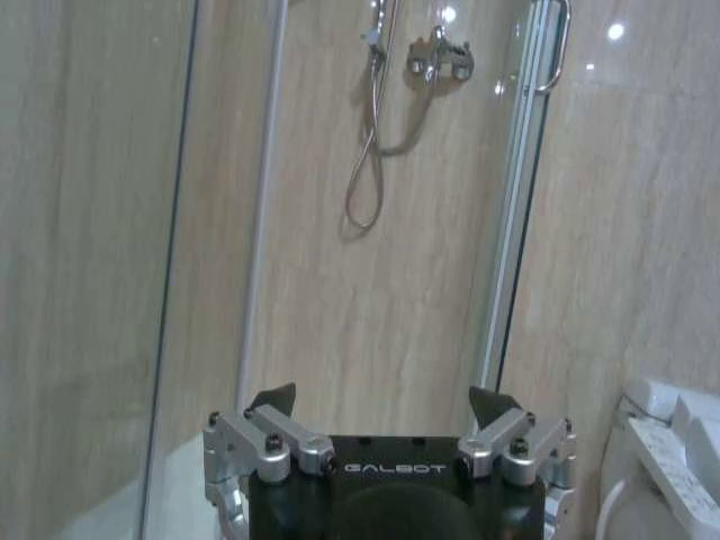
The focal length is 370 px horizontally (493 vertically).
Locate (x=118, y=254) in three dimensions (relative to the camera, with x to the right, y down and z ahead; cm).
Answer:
(-47.6, -2.6, 70.5)

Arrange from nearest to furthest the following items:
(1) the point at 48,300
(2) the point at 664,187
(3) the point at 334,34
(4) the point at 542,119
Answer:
(1) the point at 48,300
(4) the point at 542,119
(2) the point at 664,187
(3) the point at 334,34

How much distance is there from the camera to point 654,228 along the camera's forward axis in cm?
102.0

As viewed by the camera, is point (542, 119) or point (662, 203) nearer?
point (542, 119)

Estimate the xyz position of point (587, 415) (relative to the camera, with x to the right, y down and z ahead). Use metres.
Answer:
(0.636, 0.308, 1.061)

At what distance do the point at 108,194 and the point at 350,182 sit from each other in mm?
668

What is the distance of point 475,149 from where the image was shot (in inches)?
43.83

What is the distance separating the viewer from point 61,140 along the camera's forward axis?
60.9cm

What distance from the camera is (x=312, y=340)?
121.7 centimetres

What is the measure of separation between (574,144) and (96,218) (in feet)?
3.86

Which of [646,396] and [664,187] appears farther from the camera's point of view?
[664,187]

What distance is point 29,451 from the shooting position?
621 millimetres

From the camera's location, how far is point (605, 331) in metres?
1.05

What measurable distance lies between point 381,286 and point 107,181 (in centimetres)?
73.8

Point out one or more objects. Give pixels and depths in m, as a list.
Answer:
- shower hose (366, 158): 1.174 m

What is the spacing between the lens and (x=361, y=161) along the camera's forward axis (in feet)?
3.86

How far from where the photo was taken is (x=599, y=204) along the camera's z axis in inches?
41.29

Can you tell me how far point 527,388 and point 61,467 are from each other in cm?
110.8
